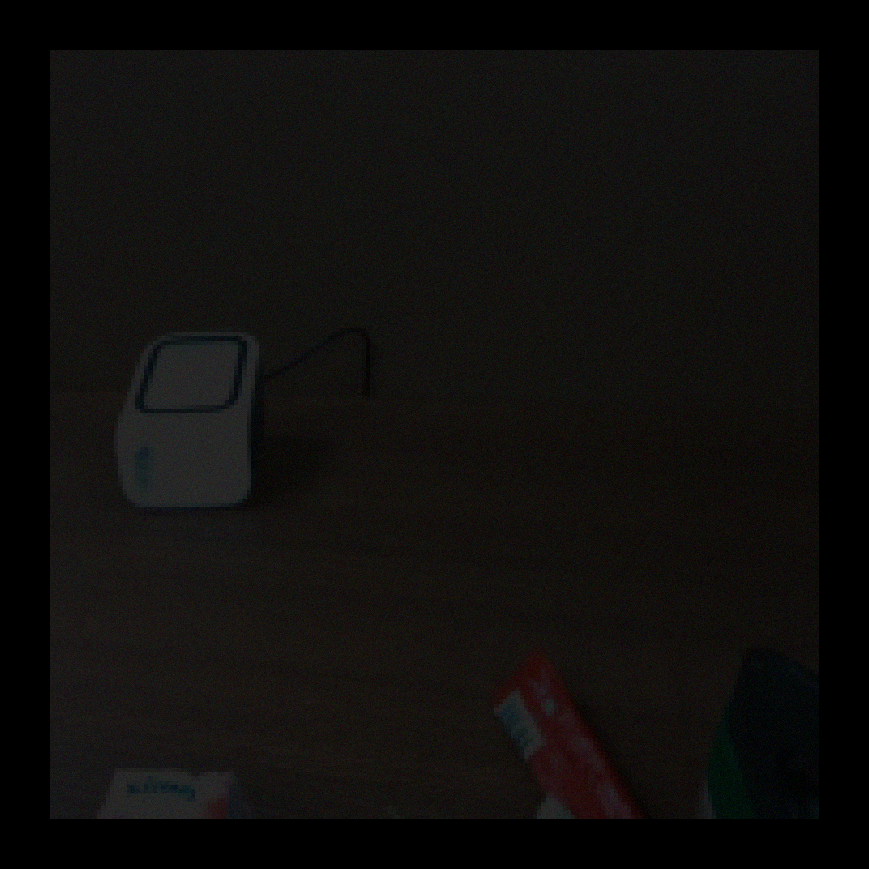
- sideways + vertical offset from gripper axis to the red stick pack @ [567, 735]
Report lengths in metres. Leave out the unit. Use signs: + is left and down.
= [-0.072, +0.163]
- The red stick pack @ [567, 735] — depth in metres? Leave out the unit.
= 0.286
